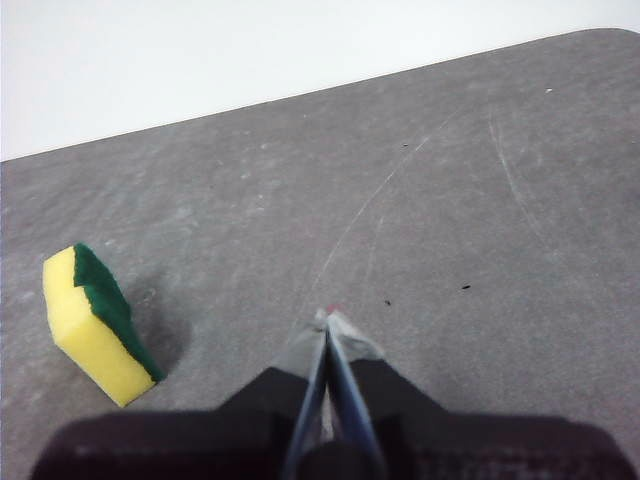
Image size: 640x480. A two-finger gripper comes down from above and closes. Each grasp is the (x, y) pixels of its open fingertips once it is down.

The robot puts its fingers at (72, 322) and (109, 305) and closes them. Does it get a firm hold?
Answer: No

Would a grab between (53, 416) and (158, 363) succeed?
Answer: No

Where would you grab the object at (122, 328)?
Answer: [[49, 340], [132, 298]]

